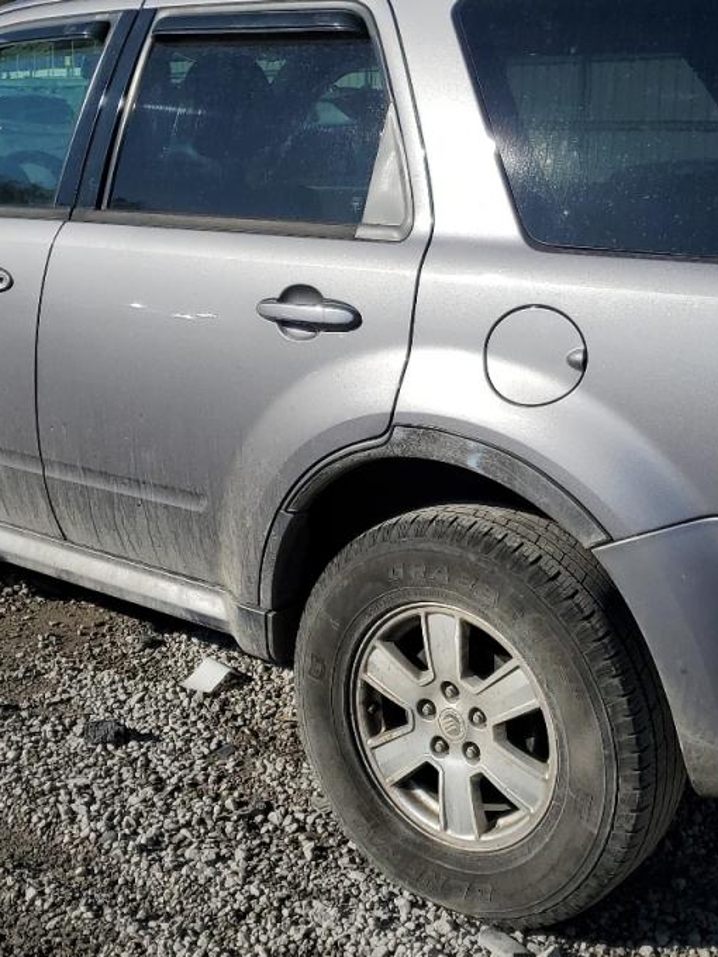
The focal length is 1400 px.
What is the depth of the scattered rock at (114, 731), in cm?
376.6
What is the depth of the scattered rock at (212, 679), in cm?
410.9
